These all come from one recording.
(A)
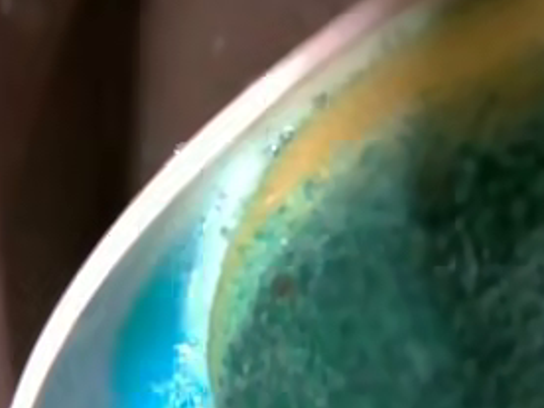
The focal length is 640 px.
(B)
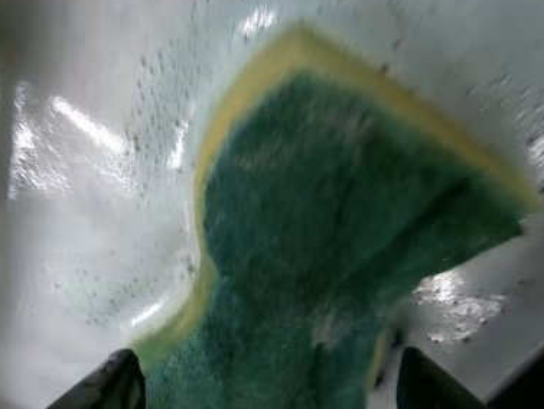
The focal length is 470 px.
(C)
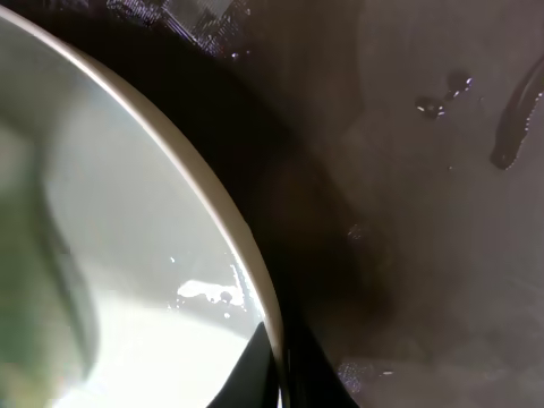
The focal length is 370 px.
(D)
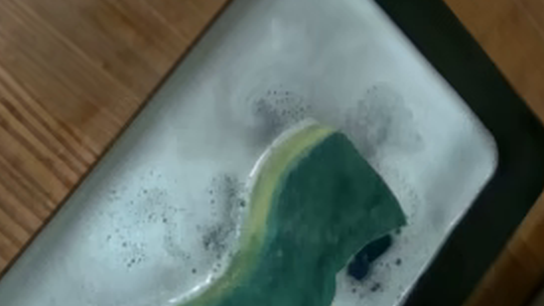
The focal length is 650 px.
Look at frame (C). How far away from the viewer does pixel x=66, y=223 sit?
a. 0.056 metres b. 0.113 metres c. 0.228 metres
b
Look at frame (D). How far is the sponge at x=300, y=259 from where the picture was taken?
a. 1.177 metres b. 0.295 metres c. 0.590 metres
b
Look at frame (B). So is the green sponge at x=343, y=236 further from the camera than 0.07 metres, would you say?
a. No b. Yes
b
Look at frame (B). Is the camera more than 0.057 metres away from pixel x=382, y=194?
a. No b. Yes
b
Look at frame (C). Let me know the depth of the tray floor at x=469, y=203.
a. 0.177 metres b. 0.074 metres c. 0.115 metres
b
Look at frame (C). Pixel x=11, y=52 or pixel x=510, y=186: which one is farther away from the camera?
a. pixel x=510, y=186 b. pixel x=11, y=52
b
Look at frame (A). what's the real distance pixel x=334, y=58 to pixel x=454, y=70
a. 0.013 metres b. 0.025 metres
a
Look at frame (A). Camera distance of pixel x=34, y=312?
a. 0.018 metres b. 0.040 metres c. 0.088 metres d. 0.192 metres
c
